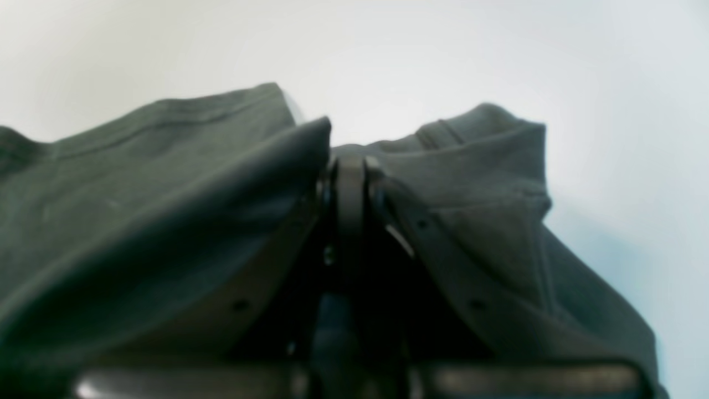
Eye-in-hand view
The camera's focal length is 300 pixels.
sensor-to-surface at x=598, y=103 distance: 0.192 metres
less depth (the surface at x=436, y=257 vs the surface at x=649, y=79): the surface at x=436, y=257
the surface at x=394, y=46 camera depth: 0.203 metres
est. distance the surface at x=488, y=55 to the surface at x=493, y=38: 0.012 metres
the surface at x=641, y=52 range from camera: 0.193 metres
